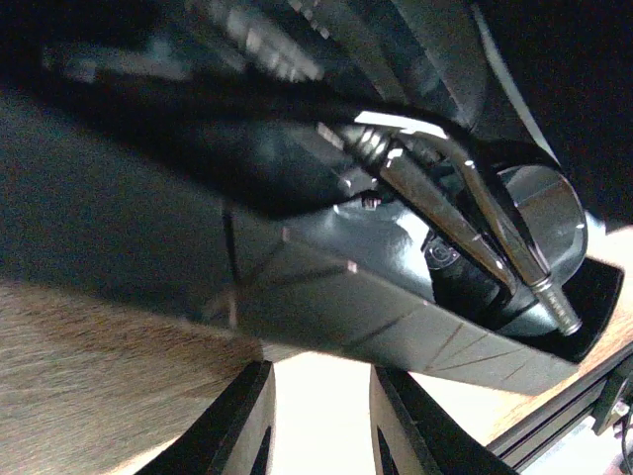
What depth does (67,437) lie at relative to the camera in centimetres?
7.5

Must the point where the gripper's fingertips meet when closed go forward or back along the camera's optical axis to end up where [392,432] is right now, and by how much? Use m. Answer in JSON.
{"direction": "back", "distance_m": 0.023}

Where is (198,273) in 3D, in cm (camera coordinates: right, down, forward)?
(-1.9, 0.5, 6.0)

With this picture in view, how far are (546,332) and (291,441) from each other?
8.3 centimetres

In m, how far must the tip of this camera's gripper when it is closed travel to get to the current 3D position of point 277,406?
0.018

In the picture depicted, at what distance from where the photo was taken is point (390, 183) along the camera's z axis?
0.076m

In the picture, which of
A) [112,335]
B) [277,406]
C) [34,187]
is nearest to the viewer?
[34,187]

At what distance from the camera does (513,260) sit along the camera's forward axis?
0.092m

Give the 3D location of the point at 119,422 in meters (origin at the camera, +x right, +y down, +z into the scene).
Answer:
(-0.042, 0.038, 0.080)

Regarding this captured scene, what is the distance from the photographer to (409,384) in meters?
0.075

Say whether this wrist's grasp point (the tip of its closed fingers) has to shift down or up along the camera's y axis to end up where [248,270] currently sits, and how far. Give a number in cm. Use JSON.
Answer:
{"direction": "up", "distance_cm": 3.0}

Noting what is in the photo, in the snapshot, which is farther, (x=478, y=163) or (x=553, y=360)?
(x=553, y=360)

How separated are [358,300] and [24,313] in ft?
0.184

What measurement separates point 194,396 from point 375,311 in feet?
0.152

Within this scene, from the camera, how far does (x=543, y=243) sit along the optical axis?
0.324 ft

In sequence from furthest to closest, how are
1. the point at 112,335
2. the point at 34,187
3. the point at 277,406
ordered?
the point at 277,406
the point at 112,335
the point at 34,187

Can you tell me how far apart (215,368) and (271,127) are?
0.182 feet

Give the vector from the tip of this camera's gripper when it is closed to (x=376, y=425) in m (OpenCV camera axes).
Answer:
(0.012, 0.008, -0.006)

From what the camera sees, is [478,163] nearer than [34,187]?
No

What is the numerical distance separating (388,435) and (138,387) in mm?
52

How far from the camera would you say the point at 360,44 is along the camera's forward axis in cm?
6.4

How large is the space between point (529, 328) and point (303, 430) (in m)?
0.072

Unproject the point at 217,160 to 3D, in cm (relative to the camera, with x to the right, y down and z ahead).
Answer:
(-1.7, -1.3, 6.3)

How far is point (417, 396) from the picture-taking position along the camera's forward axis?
7.0cm

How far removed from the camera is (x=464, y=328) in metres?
0.087

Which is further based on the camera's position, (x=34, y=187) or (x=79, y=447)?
(x=79, y=447)

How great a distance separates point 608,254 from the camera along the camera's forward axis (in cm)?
18.4
